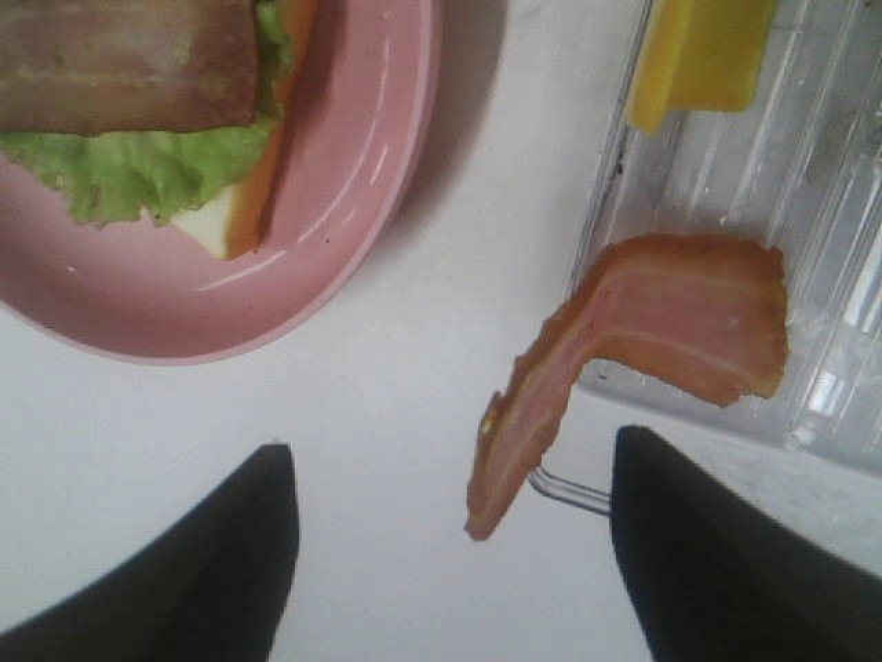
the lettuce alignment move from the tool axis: left by 9.7 cm / up by 3.4 cm
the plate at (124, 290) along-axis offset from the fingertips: 13.1 cm
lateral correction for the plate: left
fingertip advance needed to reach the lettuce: 11.4 cm
